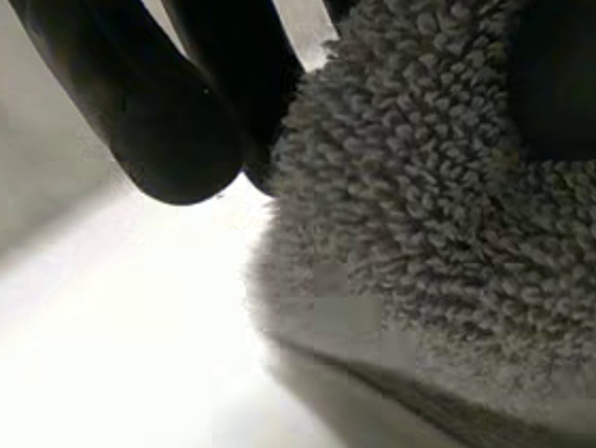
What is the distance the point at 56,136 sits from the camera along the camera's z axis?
60.8cm

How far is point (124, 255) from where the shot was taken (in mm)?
491

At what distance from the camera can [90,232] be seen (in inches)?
21.99

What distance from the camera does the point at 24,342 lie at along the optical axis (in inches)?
17.66

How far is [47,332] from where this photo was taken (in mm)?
444

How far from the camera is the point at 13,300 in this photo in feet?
1.689

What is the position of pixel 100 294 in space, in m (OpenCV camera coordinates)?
(-0.101, 0.036, 0.456)

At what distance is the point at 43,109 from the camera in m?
0.603

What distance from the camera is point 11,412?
0.382 meters

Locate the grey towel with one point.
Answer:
(586, 262)
